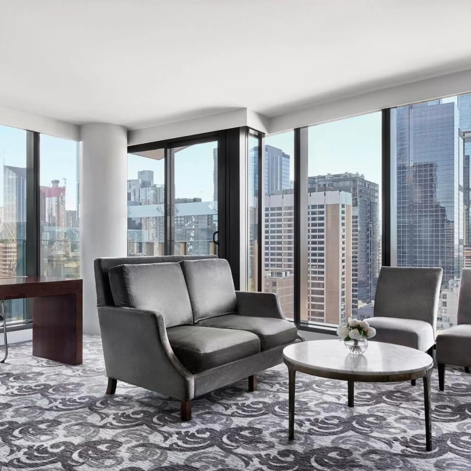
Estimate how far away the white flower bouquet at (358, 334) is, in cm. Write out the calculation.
Endpoints: (339, 325), (367, 348)
Actual size ≈ 21.8 cm
Size in pixels = sqrt((367 - 339)^2 + (348 - 325)^2) = 36 px
Focal length ≈ 440 px
Distance from the camera = focal length * actual size / size in pixels = 440 * 21.8 / 36 = 266.4 cm
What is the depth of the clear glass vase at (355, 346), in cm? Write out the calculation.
Endpoints: (344, 345), (368, 343)
Actual size ≈ 14.4 cm
Size in pixels = sqrt((368 - 344)^2 + (345 - 343)^2) = 24 px
Distance from the camera = focal length * actual size / size in pixels = 440 * 14.4 / 24 = 264.0 cm
